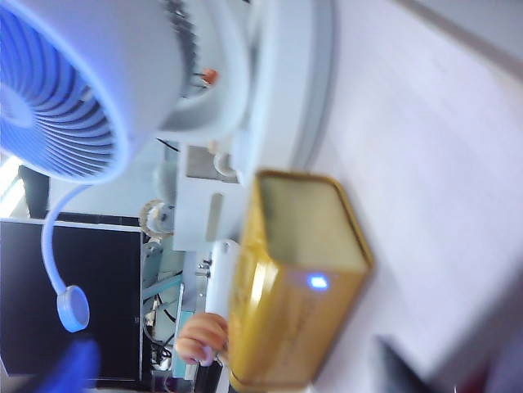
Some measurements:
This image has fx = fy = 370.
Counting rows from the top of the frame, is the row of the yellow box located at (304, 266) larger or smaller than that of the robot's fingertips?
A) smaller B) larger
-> A
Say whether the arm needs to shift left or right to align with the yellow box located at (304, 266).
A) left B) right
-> B
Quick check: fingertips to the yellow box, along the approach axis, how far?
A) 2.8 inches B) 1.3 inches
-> A
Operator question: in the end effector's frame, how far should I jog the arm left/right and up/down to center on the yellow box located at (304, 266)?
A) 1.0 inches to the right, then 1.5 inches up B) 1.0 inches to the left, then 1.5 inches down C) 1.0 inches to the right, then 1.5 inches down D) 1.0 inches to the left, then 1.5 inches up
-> C
